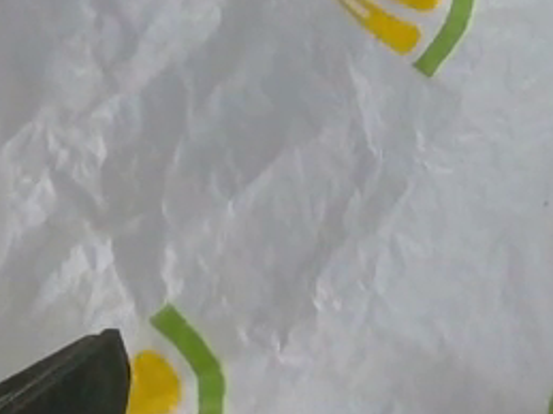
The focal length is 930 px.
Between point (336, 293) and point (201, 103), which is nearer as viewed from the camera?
point (336, 293)

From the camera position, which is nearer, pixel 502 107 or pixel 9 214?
pixel 502 107

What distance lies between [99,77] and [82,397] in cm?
12.1

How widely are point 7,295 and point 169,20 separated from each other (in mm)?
79

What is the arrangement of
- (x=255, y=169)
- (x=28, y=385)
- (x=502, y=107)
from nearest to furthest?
1. (x=28, y=385)
2. (x=502, y=107)
3. (x=255, y=169)

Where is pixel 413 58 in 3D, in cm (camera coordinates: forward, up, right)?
(21.8, 3.5, 3.2)

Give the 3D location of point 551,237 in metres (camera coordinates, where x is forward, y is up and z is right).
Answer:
(0.177, -0.006, 0.054)

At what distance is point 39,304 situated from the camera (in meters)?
0.22

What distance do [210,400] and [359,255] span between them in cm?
4.5

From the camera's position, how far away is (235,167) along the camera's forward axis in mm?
223

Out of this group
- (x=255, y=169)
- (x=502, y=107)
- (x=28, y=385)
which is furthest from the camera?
(x=255, y=169)

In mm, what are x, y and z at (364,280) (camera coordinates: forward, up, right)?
(201, -16, 19)

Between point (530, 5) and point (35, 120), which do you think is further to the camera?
point (35, 120)

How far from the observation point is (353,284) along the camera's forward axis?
0.20 metres

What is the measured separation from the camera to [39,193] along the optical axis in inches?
8.98

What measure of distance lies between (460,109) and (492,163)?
0.02 meters

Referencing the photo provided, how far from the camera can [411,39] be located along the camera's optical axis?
8.65 inches

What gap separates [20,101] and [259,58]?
6.0cm

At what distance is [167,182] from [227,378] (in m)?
0.05

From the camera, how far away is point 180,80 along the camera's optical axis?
0.23 metres

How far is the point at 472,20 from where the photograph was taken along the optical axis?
0.21 m

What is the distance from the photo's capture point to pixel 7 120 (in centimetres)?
23.6

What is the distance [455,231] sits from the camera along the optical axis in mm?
194
